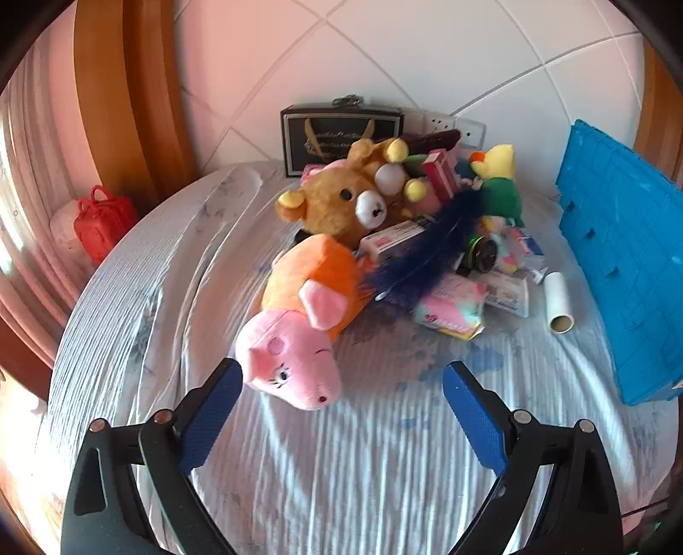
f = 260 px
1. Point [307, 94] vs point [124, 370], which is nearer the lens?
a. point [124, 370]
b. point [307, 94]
a. point [124, 370]
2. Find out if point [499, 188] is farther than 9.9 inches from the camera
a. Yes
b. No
a. Yes
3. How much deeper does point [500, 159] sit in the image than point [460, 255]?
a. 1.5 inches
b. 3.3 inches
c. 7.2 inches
b. 3.3 inches
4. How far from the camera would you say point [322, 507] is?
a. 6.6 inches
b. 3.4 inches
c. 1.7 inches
a. 6.6 inches
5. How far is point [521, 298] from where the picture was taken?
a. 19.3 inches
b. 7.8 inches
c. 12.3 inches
c. 12.3 inches
